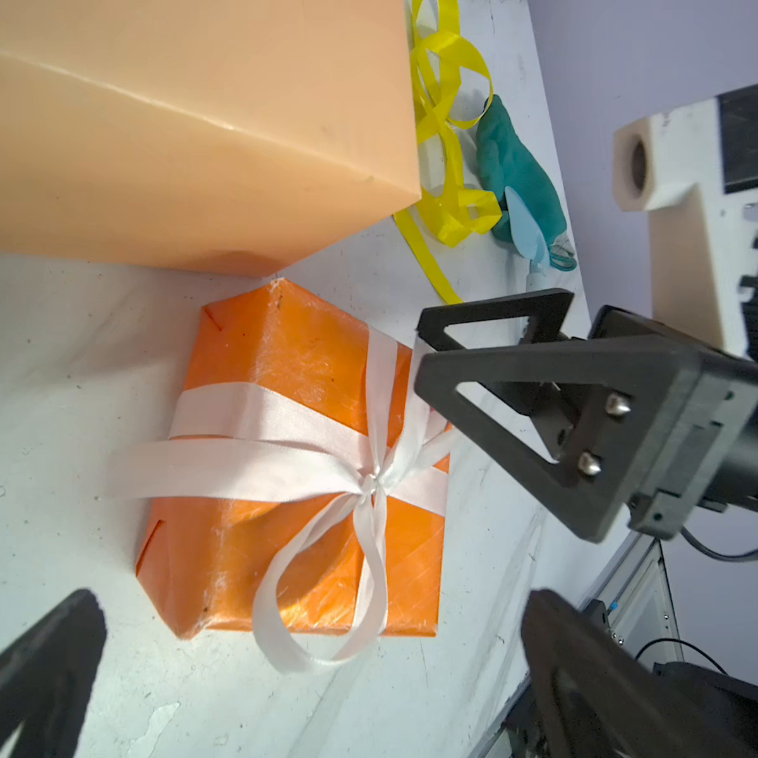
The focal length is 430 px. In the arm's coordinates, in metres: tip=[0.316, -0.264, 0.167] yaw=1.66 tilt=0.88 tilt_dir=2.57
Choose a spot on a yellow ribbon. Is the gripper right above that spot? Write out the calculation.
Yellow ribbon: at (462, 211)
Going straight down, the gripper lands at: (187, 550)
Gap right in the image ~ 0.257 m
Gap up in the image ~ 0.240 m
Image right, in the arm's axes = (cos(yaw), sin(yaw)) = (cos(1.66), sin(1.66)) = (-0.089, 0.996)
Image up, in the arm's axes = (-sin(yaw), cos(yaw)) = (-0.996, -0.089)
Move = gap right * image right + gap up * image up = 0.257 * (-0.089, 0.996) + 0.240 * (-0.996, -0.089) = (-0.262, 0.235) m
Target = tip + move = (0.316, -0.264) + (-0.262, 0.235) = (0.054, -0.029) m
Distance to move = sqrt((-0.262)**2 + 0.235**2) = 0.352 m
Lined up (within 0.02 m)? 0.352 >= 0.02, so no
